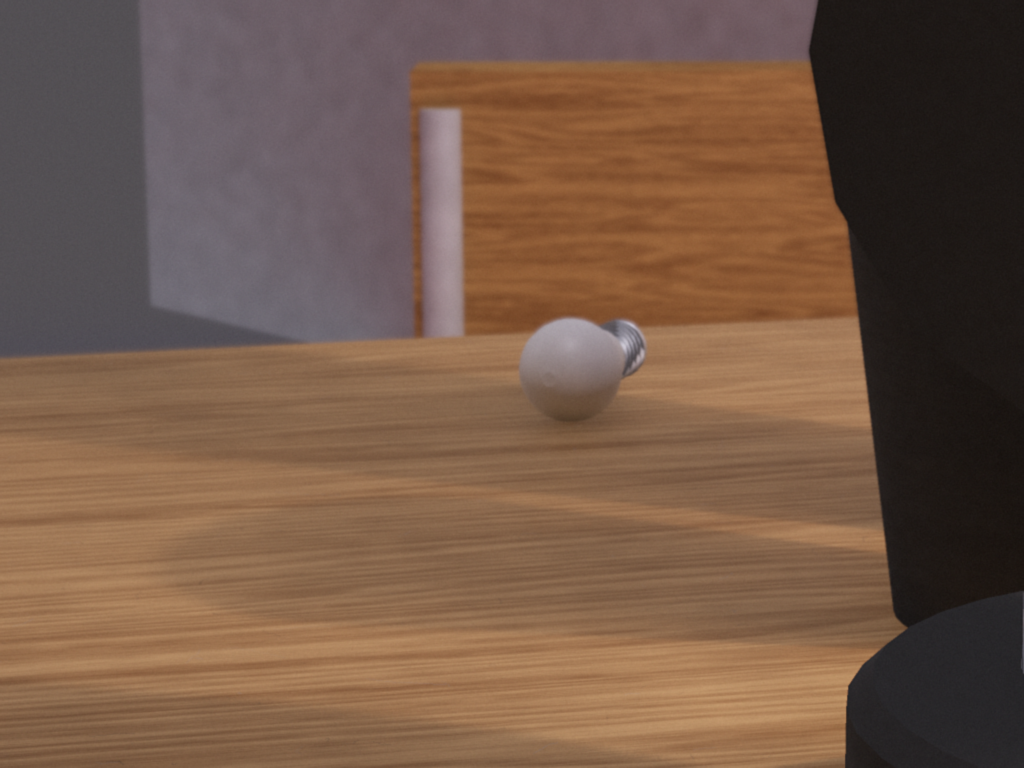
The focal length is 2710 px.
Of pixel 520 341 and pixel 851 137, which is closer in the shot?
pixel 851 137

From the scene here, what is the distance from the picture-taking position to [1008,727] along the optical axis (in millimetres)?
394

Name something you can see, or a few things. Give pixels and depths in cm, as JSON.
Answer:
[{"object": "bulb", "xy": [579, 366], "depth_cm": 73.8}]

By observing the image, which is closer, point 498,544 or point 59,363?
point 498,544

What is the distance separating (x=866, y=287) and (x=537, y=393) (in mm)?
209

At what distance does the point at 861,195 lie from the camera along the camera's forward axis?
1.259 ft

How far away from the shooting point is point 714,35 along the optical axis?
4341 mm

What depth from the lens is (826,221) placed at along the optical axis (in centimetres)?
181.2

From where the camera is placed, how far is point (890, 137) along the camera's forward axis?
379 mm

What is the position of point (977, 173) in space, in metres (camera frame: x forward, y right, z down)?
(0.370, 0.064, -0.029)

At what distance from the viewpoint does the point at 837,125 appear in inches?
15.15

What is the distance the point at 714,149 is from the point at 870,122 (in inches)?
56.47

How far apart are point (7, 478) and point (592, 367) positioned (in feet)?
0.525

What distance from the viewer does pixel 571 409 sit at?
2.436 feet

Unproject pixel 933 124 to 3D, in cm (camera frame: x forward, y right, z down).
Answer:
(37.4, 5.8, -3.6)

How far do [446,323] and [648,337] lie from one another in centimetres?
96.6

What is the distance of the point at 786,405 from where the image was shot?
77.1cm

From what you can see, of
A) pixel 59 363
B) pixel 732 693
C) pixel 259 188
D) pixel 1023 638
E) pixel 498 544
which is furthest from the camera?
pixel 259 188
